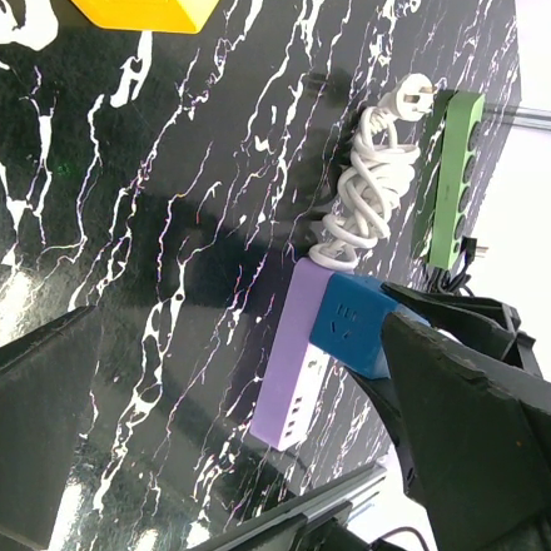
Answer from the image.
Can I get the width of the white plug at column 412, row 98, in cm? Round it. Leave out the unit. 4
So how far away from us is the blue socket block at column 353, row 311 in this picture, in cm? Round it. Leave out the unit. 35
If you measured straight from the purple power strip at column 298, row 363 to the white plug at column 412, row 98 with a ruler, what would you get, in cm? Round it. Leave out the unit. 22
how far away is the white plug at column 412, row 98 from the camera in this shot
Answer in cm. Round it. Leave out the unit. 38
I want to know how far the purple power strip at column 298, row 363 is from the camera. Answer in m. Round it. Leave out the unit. 0.38
